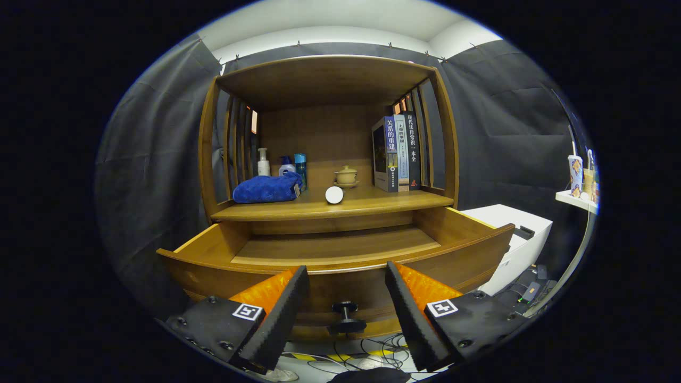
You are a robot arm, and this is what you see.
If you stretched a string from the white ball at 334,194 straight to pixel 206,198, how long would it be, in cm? 31.1 centimetres
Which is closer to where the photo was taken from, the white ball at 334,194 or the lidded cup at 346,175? the white ball
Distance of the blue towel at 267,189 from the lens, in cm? 44.0 centimetres
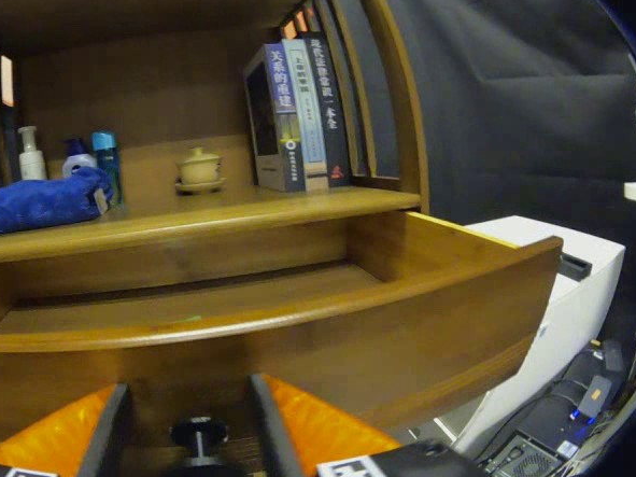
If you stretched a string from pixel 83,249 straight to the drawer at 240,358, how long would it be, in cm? 22.9 centimetres
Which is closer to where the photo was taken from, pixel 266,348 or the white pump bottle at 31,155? pixel 266,348
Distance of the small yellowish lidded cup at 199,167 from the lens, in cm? 57.9 centimetres
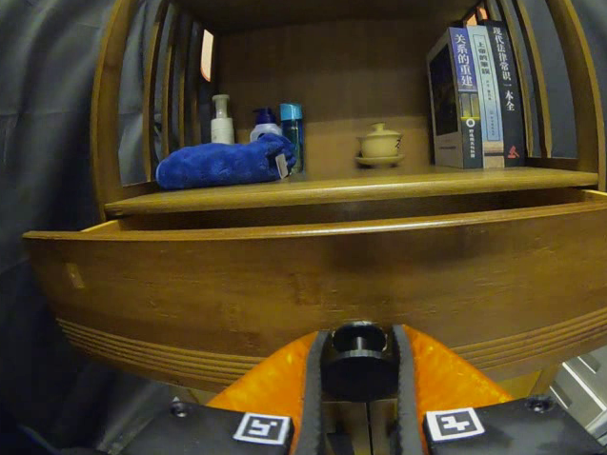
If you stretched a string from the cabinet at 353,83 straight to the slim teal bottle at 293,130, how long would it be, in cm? 19.1 centimetres
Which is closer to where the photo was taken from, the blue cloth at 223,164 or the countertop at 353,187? the countertop
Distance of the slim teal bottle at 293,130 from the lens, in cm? 58.6 centimetres
